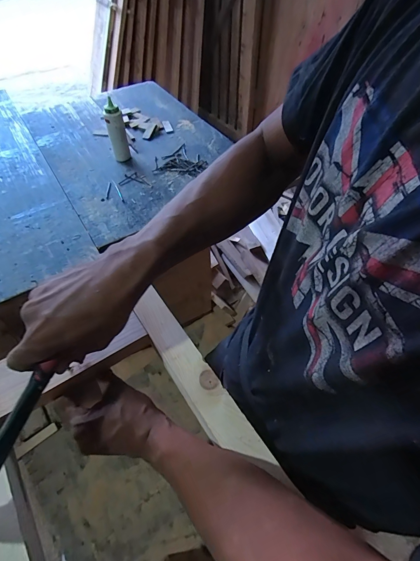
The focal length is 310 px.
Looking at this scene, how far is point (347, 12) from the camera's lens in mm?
1293

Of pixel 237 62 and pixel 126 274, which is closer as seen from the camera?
pixel 126 274

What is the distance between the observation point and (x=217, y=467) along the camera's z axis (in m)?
0.273

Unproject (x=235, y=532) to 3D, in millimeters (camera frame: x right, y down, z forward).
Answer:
(18, 178, 217)

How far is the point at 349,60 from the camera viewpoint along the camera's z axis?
24.4 centimetres

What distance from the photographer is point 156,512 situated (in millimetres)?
1068

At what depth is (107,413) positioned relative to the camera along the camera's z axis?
1.128 ft

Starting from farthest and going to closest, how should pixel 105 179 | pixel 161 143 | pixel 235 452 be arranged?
pixel 161 143 → pixel 105 179 → pixel 235 452

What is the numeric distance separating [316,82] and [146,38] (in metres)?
2.050

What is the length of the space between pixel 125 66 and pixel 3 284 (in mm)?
1810

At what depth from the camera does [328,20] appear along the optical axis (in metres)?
1.355

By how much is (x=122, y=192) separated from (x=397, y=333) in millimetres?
887

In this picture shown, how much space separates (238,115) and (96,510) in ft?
7.231

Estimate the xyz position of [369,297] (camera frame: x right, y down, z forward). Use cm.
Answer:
(8.2, 0.9, 16.2)

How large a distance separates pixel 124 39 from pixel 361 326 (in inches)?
87.99

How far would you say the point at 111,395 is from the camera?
1.183 feet

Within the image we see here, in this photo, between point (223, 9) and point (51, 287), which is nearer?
point (51, 287)

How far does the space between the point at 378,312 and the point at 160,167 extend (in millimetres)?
942

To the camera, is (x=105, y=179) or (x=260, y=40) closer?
(x=105, y=179)

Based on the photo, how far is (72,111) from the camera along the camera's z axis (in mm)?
1193

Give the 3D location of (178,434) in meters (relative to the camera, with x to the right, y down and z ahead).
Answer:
(-0.034, 0.163, 0.325)

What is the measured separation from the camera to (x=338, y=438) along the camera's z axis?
19.6cm

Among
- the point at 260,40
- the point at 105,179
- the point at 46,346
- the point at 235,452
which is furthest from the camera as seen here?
the point at 260,40
